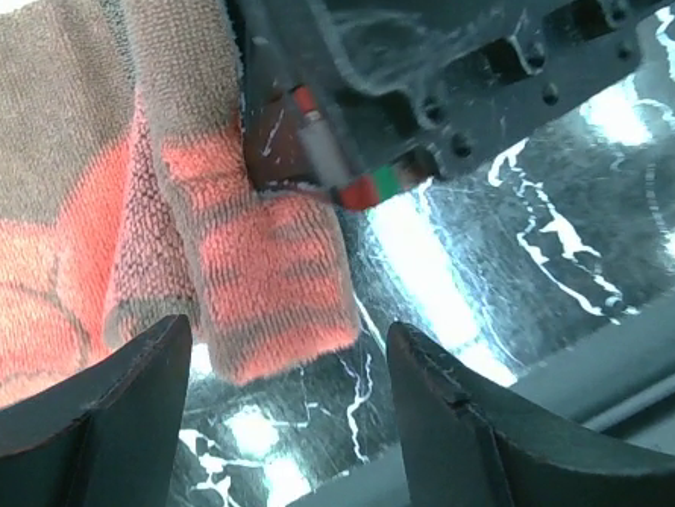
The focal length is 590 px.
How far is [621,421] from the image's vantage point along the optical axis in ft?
0.77

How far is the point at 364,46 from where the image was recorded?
69mm

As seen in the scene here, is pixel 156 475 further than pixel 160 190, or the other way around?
pixel 160 190

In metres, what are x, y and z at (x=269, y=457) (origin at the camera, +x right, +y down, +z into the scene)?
(-0.027, 0.079, 0.227)

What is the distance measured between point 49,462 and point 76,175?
5.81 inches

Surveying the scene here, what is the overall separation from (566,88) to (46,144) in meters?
0.16

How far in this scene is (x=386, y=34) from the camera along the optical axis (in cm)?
7.1

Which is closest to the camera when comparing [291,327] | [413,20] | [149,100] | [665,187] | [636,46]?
[413,20]

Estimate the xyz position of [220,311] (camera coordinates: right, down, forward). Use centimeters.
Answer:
(-3.3, 1.6, 16.4)

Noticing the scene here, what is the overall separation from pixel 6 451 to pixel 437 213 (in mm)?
174

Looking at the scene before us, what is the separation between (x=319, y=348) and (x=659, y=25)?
6.41 inches

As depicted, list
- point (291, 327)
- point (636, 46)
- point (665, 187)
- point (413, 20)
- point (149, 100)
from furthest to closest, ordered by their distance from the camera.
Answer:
point (665, 187) → point (291, 327) → point (149, 100) → point (636, 46) → point (413, 20)

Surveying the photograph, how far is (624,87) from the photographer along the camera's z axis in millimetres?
215

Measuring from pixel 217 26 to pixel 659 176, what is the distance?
0.17 m

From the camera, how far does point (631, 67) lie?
10.3 centimetres

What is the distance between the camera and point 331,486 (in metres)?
0.23

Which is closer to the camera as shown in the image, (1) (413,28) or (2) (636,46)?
(1) (413,28)

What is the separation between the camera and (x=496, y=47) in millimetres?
81

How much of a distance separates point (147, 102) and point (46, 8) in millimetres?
69

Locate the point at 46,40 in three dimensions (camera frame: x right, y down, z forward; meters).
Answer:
(-0.095, -0.070, 0.187)

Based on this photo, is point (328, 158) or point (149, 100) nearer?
point (328, 158)

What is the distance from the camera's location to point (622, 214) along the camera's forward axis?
8.72 inches

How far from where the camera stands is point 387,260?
0.22 meters
